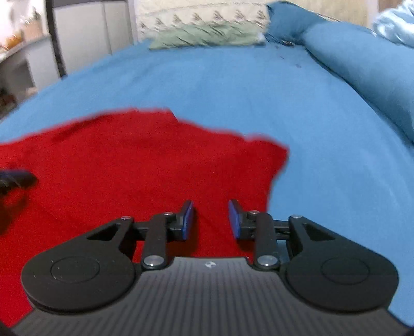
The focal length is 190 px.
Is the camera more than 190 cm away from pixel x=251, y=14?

No.

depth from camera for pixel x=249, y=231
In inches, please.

3.9 in.

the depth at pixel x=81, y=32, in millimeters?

818 mm.

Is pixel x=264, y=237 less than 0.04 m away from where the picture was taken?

No.

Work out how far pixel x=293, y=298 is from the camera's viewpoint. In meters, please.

0.042 m.

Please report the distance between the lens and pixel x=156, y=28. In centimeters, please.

111.2 cm.

